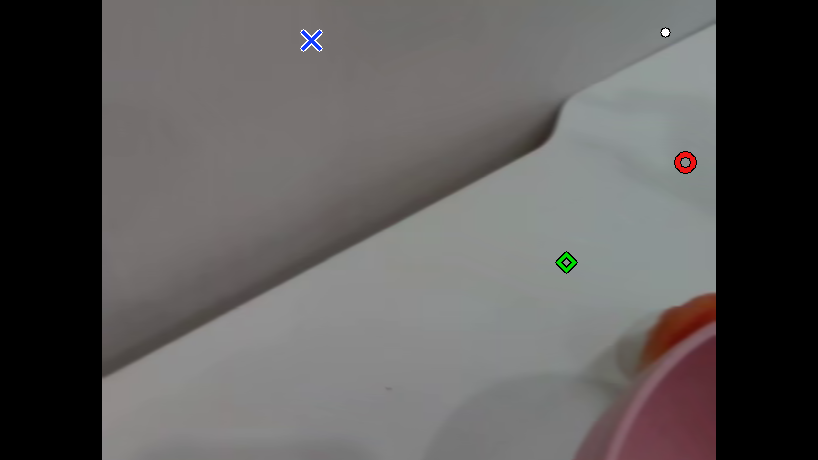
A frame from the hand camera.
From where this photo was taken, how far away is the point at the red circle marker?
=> roughly 17.3 in
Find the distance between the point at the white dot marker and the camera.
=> roughly 20.1 in
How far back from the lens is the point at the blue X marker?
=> roughly 11.5 in
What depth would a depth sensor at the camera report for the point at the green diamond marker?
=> roughly 14.9 in
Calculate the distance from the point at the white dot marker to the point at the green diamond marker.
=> roughly 8.8 in
